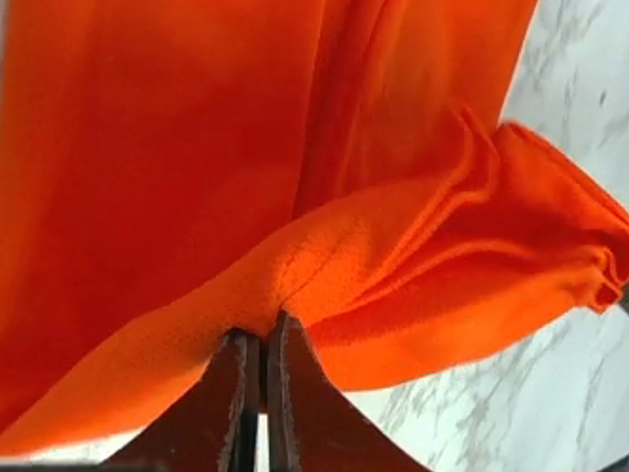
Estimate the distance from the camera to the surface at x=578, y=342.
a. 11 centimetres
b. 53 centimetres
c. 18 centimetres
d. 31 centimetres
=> b
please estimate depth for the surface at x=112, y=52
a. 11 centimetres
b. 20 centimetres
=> b
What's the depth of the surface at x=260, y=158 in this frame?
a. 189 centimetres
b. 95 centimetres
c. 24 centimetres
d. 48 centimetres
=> c
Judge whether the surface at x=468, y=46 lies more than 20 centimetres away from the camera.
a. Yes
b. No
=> a
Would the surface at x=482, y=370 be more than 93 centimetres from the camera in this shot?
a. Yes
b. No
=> b
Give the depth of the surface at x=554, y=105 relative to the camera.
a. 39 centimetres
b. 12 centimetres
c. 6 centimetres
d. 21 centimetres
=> a
